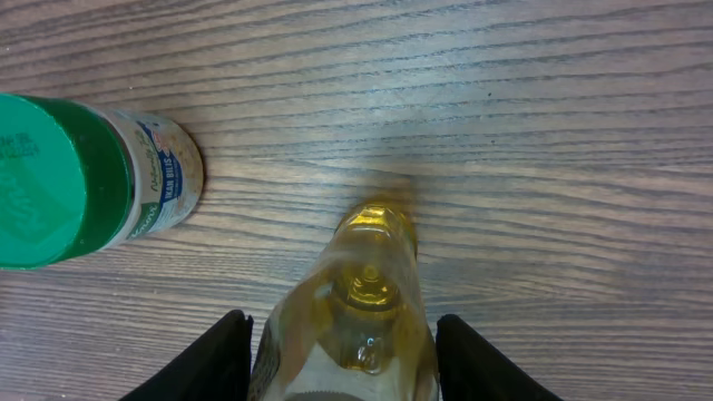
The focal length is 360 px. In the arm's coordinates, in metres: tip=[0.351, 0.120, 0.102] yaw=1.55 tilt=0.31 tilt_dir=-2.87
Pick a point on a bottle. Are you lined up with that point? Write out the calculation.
Bottle: at (348, 349)
Where the gripper would land: (352, 331)
Offset right in the image ≈ 0.002 m
Offset up in the image ≈ 0.006 m (as if seen from straight overhead; perspective puts the point's pixel below the landing spot)
Image right, in the arm's axes = (cos(yaw), sin(yaw)) = (cos(1.55), sin(1.55)) = (0.021, 1.000)
Image up, in the arm's axes = (-sin(yaw), cos(yaw)) = (-1.000, 0.021)
Move = offset right * image right + offset up * image up = 0.002 * (0.021, 1.000) + 0.006 * (-1.000, 0.021) = (-0.006, 0.002) m
New position = tip + move = (0.351, 0.120) + (-0.006, 0.002) = (0.345, 0.122) m
Distance to move = sqrt((-0.006)^2 + 0.002^2) = 0.006 m
Lined up (within 0.02 m)? 0.006 < 0.02, so yes
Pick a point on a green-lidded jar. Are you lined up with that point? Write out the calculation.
Green-lidded jar: at (103, 166)
Where the gripper would land: (352, 331)
Offset right in the image ≈ -0.098 m
Offset up in the image ≈ 0.040 m
Image right, in the arm's axes = (cos(yaw), sin(yaw)) = (cos(1.55), sin(1.55)) = (0.021, 1.000)
Image up, in the arm's axes = (-sin(yaw), cos(yaw)) = (-1.000, 0.021)
Move = offset right * image right + offset up * image up = -0.098 * (0.021, 1.000) + 0.040 * (-1.000, 0.021) = (-0.042, -0.097) m
New position = tip + move = (0.351, 0.120) + (-0.042, -0.097) = (0.309, 0.023) m
Distance to move = sqrt((-0.042)^2 + (-0.097)^2) = 0.106 m
Lined up (within 0.02 m)? 0.106 >= 0.02, so no
